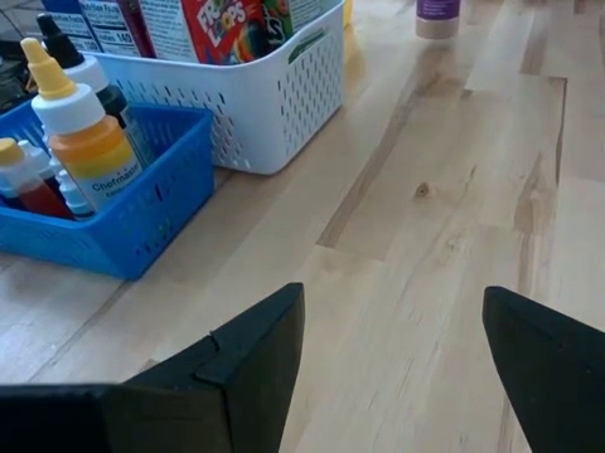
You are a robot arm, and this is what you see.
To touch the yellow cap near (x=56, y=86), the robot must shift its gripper 152 mm to the left, 55 mm up and 105 mm forward.
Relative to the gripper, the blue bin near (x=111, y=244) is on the left.
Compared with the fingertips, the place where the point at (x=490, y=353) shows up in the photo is lower.
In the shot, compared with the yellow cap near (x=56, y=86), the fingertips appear lower.
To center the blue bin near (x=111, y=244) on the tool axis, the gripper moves 136 mm to the left and 22 mm down.
